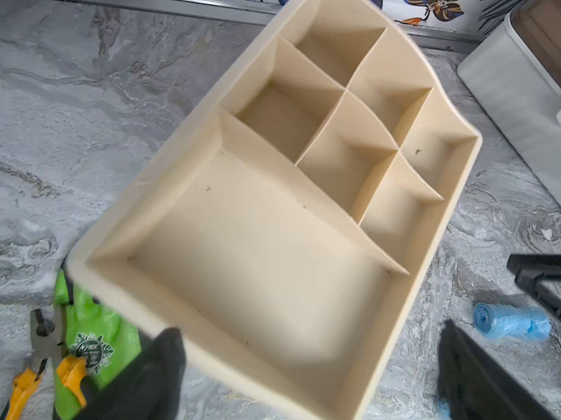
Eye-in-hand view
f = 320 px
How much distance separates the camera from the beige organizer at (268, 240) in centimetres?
roughly 20.0 cm

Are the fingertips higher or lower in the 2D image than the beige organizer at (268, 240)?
lower

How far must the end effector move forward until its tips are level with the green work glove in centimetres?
roughly 17.0 cm

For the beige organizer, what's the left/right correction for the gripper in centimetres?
2.8 cm to the left

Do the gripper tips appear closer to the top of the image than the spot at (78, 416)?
yes

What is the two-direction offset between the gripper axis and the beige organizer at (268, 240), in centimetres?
2.8 cm to the left and 4.2 cm down

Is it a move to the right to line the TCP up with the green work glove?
no

